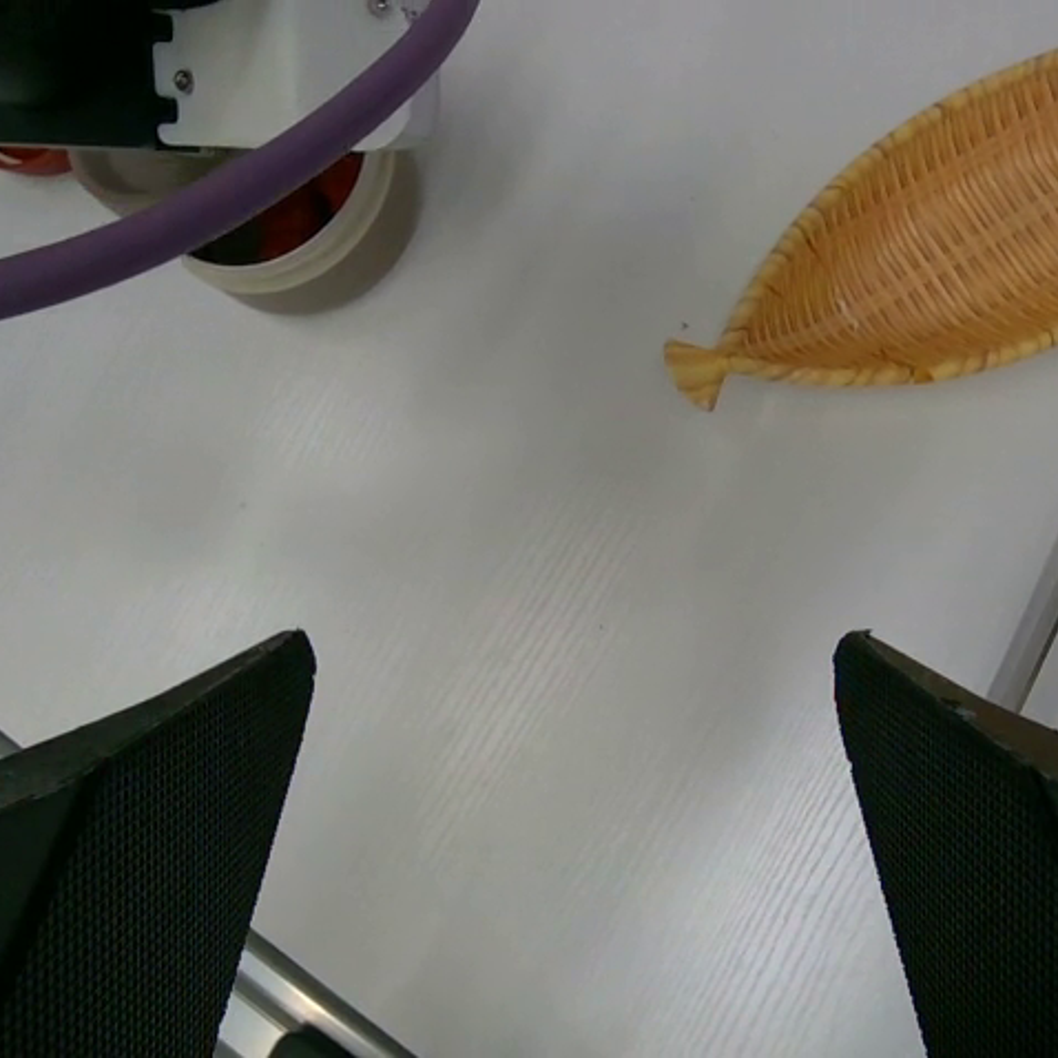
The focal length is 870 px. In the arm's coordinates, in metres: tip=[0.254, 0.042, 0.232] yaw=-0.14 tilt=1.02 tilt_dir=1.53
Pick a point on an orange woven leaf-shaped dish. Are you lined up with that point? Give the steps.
Orange woven leaf-shaped dish: at (1039, 195)
Going straight down, the gripper lands at: (657, 656)
Offset right in the image ≈ 0.157 m
Offset up in the image ≈ 0.184 m
Image right, in the arm's axes = (cos(yaw), sin(yaw)) = (cos(-0.14), sin(-0.14)) = (0.990, -0.140)
Image up, in the arm's axes = (-sin(yaw), cos(yaw)) = (0.140, 0.990)
Move = offset right * image right + offset up * image up = 0.157 * (0.990, -0.140) + 0.184 * (0.140, 0.990) = (0.181, 0.160) m
New position = tip + move = (0.254, 0.042) + (0.181, 0.160) = (0.435, 0.202) m
Distance to move = sqrt(0.181^2 + 0.160^2) = 0.242 m
Lined up (within 0.02 m)? 0.242 >= 0.02, so no
